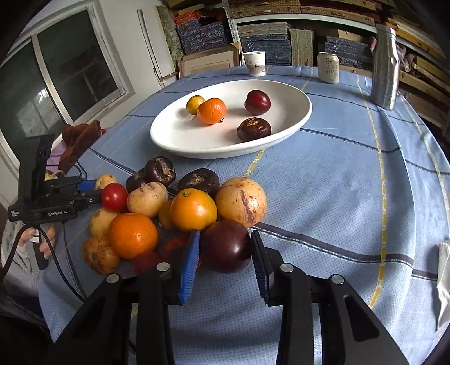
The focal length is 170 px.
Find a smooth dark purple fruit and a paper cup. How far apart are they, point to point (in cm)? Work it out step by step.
Smooth dark purple fruit: at (225, 250), depth: about 10.2 cm
Paper cup: at (255, 60), depth: about 40.8 cm
Difference in the image plane: about 44.2 cm
Depth difference = 40.8 - 10.2 = 30.6 cm
Straight-line distance = sqrt(difference in the image plane^2 + depth difference^2) = sqrt(44.2^2 + 30.6^2) = 53.8 cm
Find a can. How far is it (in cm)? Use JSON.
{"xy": [327, 61], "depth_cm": 29.9}
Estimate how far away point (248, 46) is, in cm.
101.4
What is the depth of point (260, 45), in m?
0.972
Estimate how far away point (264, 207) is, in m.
0.137
